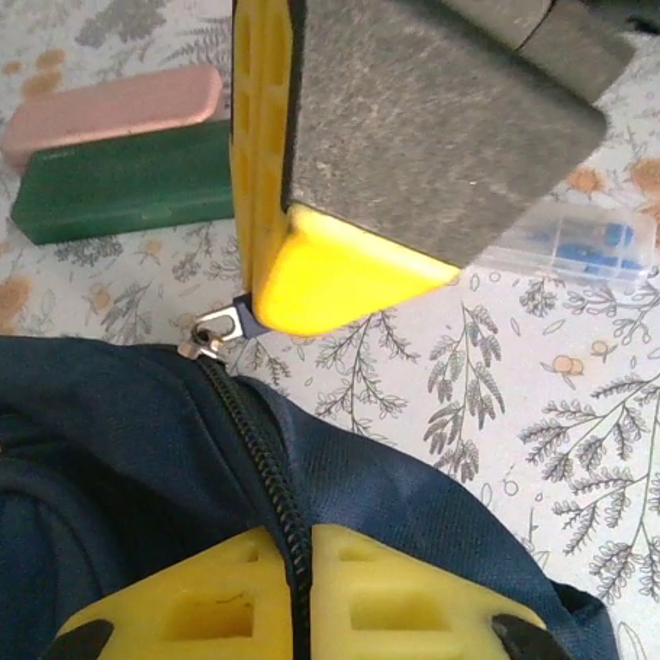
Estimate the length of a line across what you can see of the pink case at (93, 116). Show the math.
Physical span ≈ 16.7 cm
Opposite edges: (1, 140), (223, 83)
Span in the image = √((223 - 1)² + (140 - 83)²) = 229 px
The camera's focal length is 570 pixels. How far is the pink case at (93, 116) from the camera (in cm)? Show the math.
Depth = focal length · physical span / span in the image = 570 · 16.7 / 229 = 41.6 cm
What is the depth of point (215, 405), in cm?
11.3
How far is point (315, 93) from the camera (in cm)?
7.8
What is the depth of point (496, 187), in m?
0.09
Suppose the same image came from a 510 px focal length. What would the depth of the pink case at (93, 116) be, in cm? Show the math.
Depth = focal length · physical span / span in the image = 510 · 16.7 / 229 = 37.2 cm
